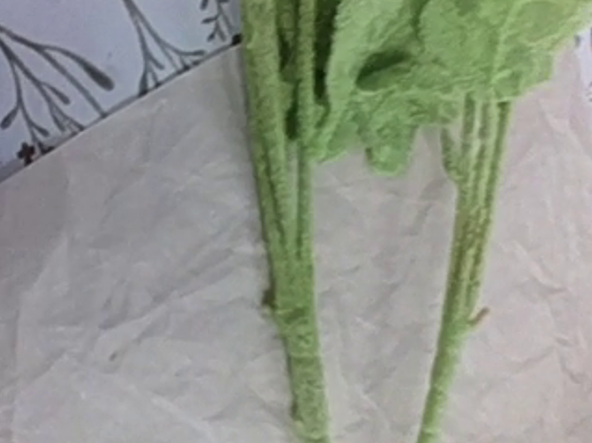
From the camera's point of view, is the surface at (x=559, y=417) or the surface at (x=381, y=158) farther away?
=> surface at (x=559, y=417)
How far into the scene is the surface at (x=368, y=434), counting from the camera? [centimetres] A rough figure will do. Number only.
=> 19
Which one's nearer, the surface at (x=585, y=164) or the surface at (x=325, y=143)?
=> surface at (x=325, y=143)
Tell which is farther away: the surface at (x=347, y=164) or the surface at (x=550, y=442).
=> surface at (x=550, y=442)
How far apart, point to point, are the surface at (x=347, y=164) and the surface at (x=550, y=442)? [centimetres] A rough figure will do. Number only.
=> 18
